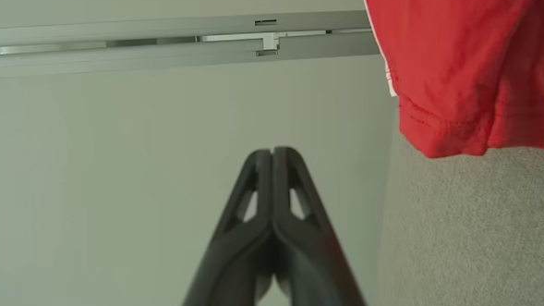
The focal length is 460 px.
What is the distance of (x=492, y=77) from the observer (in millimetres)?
137

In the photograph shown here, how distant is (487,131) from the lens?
0.150 meters

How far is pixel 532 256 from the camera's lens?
0.204 m

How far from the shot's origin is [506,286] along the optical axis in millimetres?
224

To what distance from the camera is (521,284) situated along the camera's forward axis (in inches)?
8.41

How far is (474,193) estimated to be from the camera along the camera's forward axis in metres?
0.249
